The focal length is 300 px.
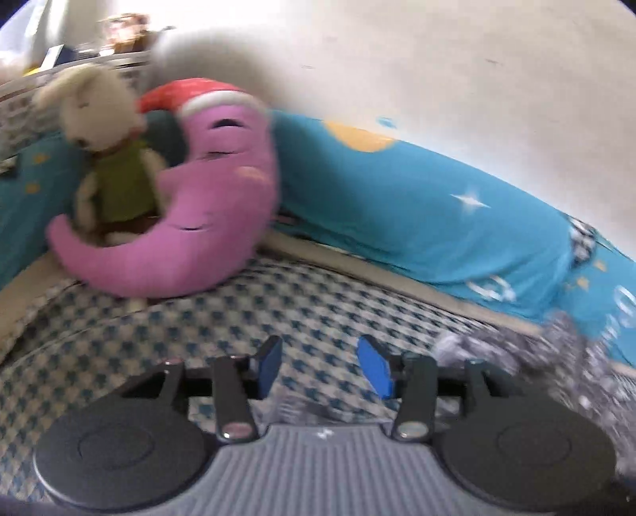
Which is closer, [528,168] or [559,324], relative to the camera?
[559,324]

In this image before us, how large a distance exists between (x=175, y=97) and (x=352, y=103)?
0.909ft

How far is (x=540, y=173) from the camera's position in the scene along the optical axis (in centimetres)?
36.5

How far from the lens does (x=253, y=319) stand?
1.002 ft

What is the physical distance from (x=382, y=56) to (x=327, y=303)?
0.383 metres

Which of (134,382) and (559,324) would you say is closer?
(134,382)

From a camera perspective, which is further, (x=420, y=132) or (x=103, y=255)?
(x=420, y=132)

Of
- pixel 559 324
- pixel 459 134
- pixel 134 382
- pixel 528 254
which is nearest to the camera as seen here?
pixel 134 382

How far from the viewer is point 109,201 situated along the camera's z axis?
1.031ft

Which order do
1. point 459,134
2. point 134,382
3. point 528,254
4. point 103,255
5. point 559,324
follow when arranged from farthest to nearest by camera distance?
point 459,134, point 528,254, point 559,324, point 103,255, point 134,382

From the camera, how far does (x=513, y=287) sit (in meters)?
0.365

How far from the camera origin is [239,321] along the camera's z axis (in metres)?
0.297

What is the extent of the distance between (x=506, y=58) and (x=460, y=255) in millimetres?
323

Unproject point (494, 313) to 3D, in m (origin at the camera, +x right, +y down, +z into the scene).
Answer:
(0.245, 0.058, 0.375)

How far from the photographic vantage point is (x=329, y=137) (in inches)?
15.40

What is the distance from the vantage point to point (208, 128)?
1.033 ft

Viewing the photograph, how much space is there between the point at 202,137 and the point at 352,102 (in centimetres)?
24.9

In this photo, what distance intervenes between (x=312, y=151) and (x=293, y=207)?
0.087m

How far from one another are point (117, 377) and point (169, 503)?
0.250 m

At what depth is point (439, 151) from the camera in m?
0.416

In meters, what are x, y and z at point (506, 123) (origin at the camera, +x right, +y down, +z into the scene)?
(0.280, -0.231, 0.350)

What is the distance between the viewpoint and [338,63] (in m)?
0.392

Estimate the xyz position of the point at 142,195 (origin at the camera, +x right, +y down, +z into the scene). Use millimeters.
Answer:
(-238, -101, 323)
